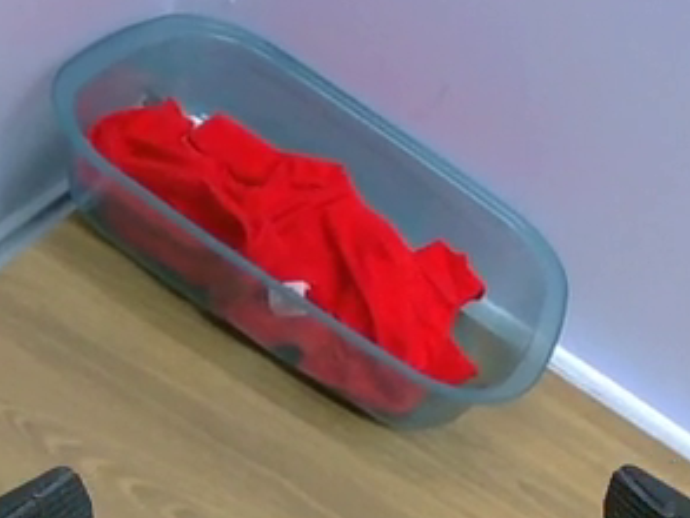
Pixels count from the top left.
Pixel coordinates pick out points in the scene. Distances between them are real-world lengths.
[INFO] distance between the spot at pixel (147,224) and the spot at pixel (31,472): 0.166 m.
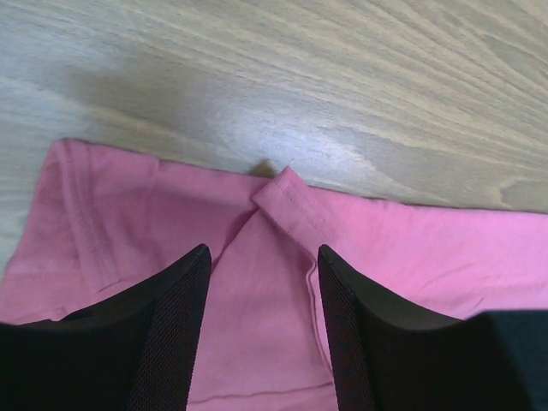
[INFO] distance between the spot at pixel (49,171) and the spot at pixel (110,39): 0.063 m.
